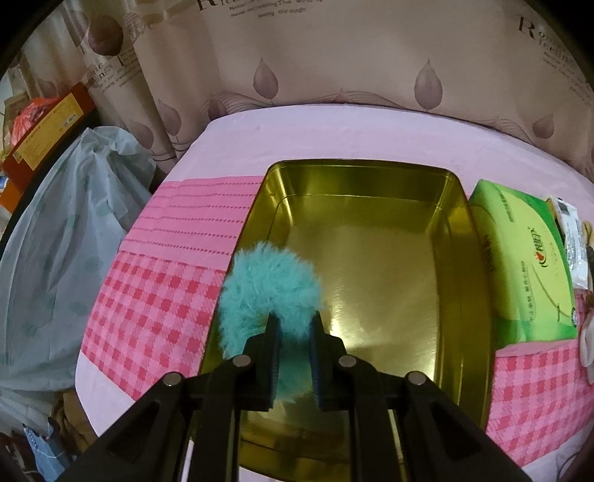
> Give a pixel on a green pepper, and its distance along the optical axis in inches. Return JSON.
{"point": null, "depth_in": null}
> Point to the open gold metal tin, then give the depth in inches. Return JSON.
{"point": [457, 237], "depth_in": 6.3}
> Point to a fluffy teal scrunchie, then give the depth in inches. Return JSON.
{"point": [269, 293], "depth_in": 4.8}
